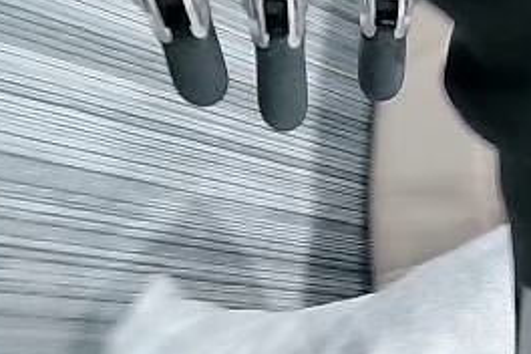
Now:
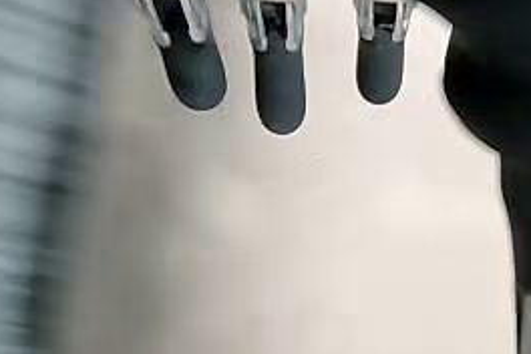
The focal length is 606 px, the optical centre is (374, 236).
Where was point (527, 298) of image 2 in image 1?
on the gripper
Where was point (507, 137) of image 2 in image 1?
on the gripper
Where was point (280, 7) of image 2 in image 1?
on the gripper
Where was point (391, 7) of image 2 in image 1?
on the gripper
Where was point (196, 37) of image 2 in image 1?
on the gripper
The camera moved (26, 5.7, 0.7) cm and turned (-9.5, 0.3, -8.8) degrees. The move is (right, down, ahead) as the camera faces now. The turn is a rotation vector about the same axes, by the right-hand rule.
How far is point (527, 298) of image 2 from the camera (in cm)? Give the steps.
Same point in image 1: it moves with the camera, so can't triangulate
Estimated depth ≈ 7.4 cm
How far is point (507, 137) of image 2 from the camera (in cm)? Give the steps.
Same point in image 1: it moves with the camera, so can't triangulate
Estimated depth ≈ 6.2 cm
